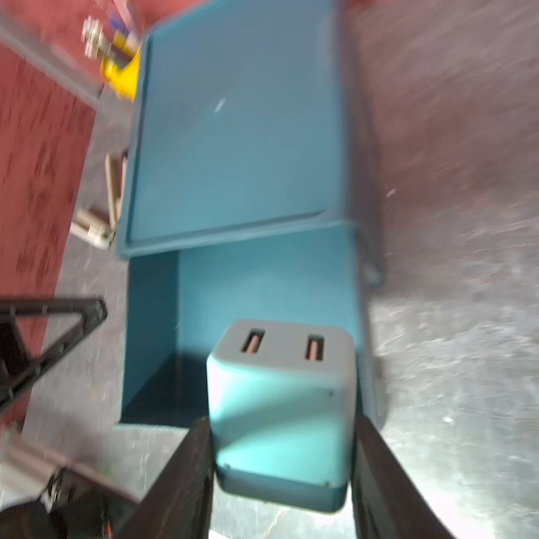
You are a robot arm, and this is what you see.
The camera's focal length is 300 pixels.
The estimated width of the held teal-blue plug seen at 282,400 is 3.9 cm.
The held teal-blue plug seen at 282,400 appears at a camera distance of 7.7 cm.
